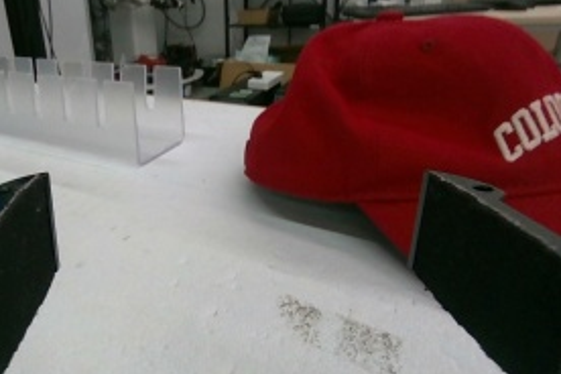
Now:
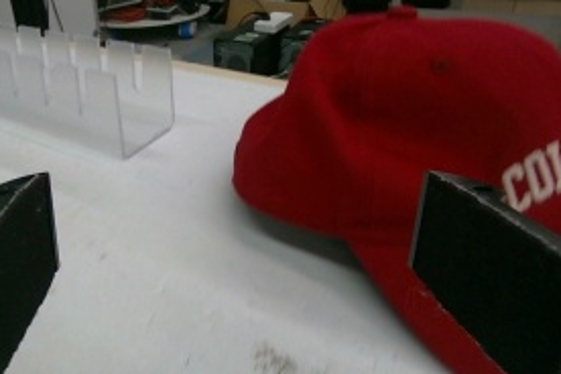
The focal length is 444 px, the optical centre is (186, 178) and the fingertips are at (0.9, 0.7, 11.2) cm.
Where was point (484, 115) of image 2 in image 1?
[472, 83]
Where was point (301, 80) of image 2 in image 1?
[305, 71]
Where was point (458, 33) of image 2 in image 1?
[440, 23]
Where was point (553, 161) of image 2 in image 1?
[538, 117]
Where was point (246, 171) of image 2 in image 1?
[258, 155]
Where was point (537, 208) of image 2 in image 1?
[529, 155]
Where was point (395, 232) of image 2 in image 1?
[402, 191]
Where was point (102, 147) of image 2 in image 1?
[118, 157]
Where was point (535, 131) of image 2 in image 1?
[519, 92]
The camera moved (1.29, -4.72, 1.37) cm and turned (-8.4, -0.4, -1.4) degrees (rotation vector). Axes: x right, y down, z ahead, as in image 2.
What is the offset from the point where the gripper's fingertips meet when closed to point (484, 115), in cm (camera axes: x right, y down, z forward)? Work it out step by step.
In image 1: (472, 83)
Lens distortion: small
With the camera's turn undone = (472, 83) rotated by (8.4, 0.4, 1.4) degrees = (492, 19)
Shift in y = 19 − 115 = -96 px
Pixels from centre = 19 − 178 = -159 px
Depth = (focal length × move down − pixels from centre × move ahead) / shift = (444 × (-4.72) − (-159) × 1.37) / (-96) = (-2095.68 − (-217.83)) / (-96) = -1877.85 / (-96) = 19.6 cm
Right of the camera = (x − centre x) × depth / focal length = (484 − 186) × 19.6 / 444 = 13.2 cm
Down from the camera = (y − centre y) × depth / focal length = (115 − 178) × 19.6 / 444 = -2.8 cm
From the fingertips = (right, down, depth) − fingertips = (13.2, -2.8, 19.6) − (0.9, 0.7, 11.2) = (12.3, -3.5, 8.4) cm
Between the fingers? no
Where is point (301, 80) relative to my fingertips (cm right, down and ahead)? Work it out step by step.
In image 1: (305, 71)
Lens distortion: small
With the camera's turn undone = (305, 71) rotated by (8.4, 0.4, 1.4) degrees = (318, 2)
Shift in y = 2 − 80 = -78 px
Pixels from centre = 2 − 178 = -176 px
Depth = (focal length × move down − pixels from centre × move ahead) / shift = (444 × (-4.72) − (-176) × 1.37) / (-78) = (-2095.68 − (-241.12)) / (-78) = -1854.56 / (-78) = 23.8 cm
Right of the camera = (x − centre x) × depth / focal length = (301 − 186) × 23.8 / 444 = 6.2 cm
Down from the camera = (y − centre y) × depth / focal length = (80 − 178) × 23.8 / 444 = -5.3 cm
From the fingertips = (right, down, depth) − fingertips = (6.2, -5.3, 23.8) − (0.9, 0.7, 11.2) = (5.3, -6.0, 12.6) cm
Between the fingers? no
